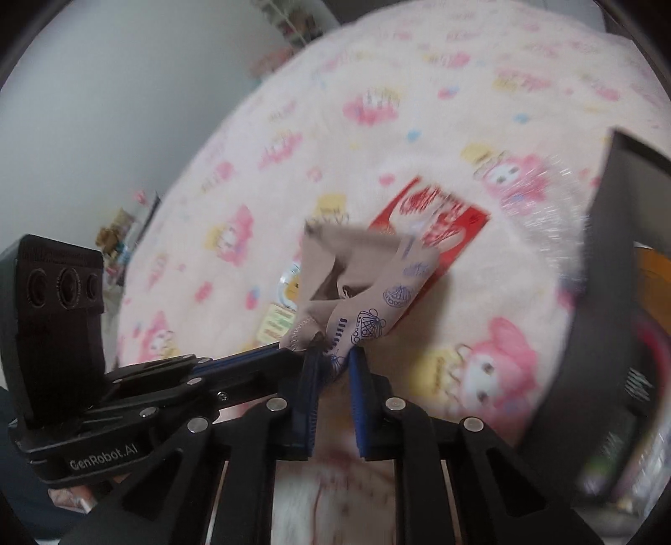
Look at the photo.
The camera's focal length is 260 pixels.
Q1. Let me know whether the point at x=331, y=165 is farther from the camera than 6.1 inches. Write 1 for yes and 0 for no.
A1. 1

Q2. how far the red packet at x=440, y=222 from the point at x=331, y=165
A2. Roughly 6.5 inches.

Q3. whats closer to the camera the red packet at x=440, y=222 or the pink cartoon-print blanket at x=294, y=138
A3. The red packet.

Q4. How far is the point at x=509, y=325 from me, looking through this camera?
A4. Roughly 6.0 inches.

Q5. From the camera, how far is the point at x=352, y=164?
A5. Roughly 11.2 inches.

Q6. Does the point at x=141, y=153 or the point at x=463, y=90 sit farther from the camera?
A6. The point at x=141, y=153.

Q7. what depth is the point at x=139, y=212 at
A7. Roughly 52.8 inches.

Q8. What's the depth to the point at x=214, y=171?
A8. Roughly 18.4 inches.

